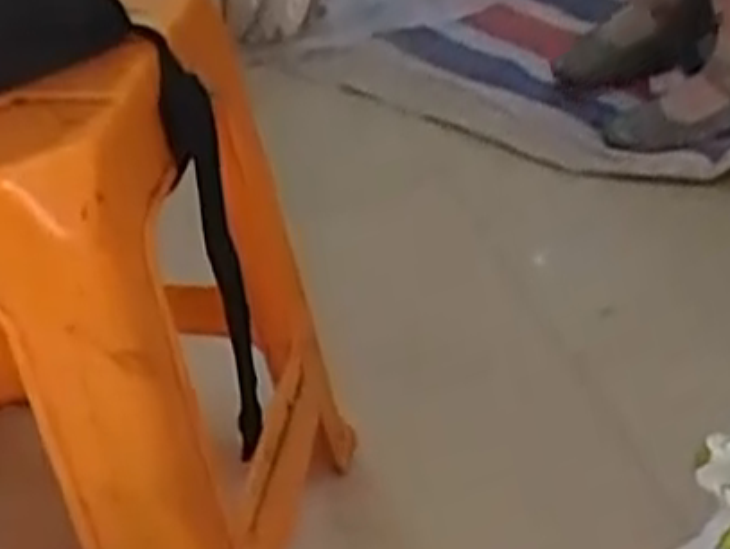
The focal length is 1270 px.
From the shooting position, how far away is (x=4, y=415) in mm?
1245

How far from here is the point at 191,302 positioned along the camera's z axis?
3.649 ft

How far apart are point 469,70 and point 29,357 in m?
1.149

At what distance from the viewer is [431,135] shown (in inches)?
62.42

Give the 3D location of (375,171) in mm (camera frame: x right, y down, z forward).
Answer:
(12, -118, 1480)

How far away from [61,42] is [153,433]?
0.235 meters

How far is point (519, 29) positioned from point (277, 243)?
87.5cm

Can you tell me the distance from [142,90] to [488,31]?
1.099 meters

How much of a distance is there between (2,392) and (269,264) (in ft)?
1.149

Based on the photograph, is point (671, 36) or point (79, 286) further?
point (671, 36)

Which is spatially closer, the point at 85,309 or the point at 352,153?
the point at 85,309

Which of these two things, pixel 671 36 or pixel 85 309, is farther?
pixel 671 36

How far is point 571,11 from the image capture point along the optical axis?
1.860 meters

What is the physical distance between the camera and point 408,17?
70.20 inches

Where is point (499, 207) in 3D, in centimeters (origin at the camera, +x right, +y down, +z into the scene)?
(15.1, -7.5, 144.9)

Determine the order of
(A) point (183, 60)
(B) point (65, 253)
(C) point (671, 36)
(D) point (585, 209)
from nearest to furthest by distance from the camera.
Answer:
(B) point (65, 253)
(A) point (183, 60)
(D) point (585, 209)
(C) point (671, 36)

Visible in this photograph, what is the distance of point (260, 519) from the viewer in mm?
926

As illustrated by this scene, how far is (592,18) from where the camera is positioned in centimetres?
187.9

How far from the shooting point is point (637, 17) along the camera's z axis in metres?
1.581

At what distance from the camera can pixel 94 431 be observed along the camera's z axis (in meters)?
0.737

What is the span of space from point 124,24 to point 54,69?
2.44 inches

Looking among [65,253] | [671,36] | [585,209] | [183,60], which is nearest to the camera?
[65,253]

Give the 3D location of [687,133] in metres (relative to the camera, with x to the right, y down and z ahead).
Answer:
(0.360, -0.156, 1.449)
